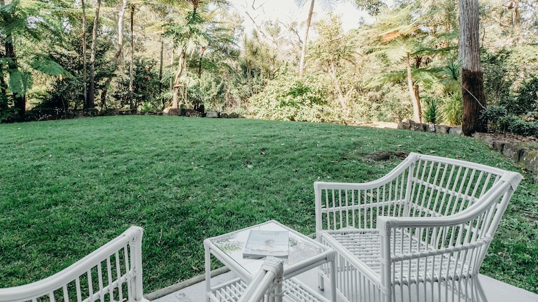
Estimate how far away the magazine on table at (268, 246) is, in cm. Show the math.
Edges: (244, 244), (289, 244)
Actual span ≈ 20.1 cm
Span in the image = 289 − 244 = 45 px
Focal length ≈ 320 px
Depth = focal length × actual span / span in the image = 320 × 20.1 / 45 = 142.9 cm
